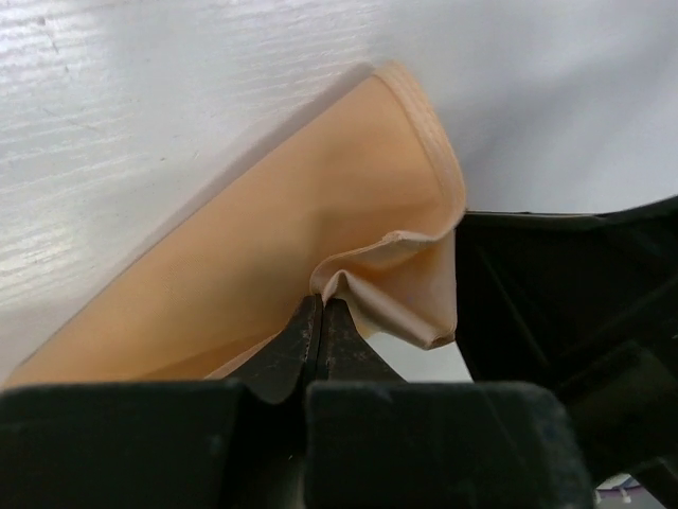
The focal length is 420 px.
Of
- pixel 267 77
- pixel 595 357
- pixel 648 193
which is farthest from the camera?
pixel 648 193

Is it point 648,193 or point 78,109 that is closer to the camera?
point 78,109

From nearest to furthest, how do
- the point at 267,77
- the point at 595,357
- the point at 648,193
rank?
the point at 595,357 → the point at 267,77 → the point at 648,193

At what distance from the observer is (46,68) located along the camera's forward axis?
110 mm

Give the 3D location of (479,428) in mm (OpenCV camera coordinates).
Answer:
(11, 13, 32)

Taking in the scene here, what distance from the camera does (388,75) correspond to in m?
0.143

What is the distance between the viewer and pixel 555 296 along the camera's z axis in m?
0.119

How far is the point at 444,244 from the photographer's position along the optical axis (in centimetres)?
14.8

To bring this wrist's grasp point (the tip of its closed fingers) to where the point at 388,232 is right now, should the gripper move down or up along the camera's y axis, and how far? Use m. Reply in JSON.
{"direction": "up", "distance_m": 0.026}

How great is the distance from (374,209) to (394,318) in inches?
1.55

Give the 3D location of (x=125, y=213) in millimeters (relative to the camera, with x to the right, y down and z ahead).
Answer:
(-70, -15, 134)

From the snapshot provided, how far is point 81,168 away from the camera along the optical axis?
0.405ft

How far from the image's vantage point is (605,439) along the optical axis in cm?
9.7

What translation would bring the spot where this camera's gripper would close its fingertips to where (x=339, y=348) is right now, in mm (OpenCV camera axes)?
(5, 4, -55)

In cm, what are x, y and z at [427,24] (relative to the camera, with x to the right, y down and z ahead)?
(3.0, -8.1, 14.2)

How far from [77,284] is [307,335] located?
0.289ft

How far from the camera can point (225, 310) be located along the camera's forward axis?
152 mm

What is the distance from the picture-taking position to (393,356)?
216 mm

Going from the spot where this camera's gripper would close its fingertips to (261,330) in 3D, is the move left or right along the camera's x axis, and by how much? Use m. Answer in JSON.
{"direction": "left", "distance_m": 0.026}

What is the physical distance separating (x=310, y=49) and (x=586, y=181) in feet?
0.515

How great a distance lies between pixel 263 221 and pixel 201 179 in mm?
24

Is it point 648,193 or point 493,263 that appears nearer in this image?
point 493,263

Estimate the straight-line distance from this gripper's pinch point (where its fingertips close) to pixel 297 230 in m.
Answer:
0.029

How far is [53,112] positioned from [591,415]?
16.3cm

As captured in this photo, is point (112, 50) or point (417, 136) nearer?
point (112, 50)

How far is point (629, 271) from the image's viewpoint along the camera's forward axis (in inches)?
4.05
